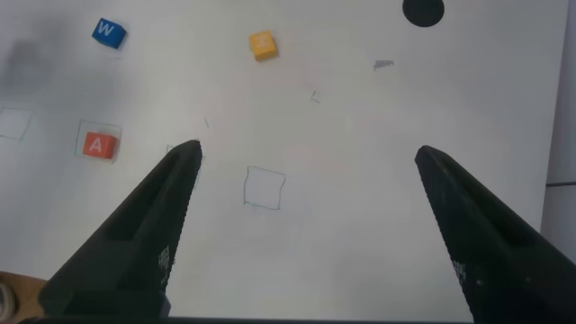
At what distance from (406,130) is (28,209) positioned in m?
0.504

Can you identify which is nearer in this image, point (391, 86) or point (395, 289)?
point (395, 289)

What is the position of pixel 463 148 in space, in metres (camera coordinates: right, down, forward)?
(0.237, -0.022, 0.387)

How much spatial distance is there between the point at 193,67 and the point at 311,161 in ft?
0.670

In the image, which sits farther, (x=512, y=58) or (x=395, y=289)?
(x=512, y=58)

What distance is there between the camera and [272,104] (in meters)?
0.392

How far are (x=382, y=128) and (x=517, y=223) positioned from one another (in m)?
0.322

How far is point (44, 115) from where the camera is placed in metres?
0.388

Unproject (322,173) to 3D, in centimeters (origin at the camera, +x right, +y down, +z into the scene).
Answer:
(4.8, 1.0, 38.3)

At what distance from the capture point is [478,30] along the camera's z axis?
0.407 metres

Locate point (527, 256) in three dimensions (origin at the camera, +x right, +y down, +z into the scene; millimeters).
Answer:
(61, 23, 73)

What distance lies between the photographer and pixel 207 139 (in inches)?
15.17

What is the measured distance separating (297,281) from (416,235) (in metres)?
0.163

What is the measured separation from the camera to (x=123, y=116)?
38.8cm

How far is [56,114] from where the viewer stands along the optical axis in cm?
38.8

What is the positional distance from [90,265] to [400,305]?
0.380 m

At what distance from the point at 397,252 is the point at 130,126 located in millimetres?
385

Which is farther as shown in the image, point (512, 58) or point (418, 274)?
point (512, 58)

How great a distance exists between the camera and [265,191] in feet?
1.244

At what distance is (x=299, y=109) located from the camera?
0.392 m

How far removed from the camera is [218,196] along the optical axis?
14.86 inches
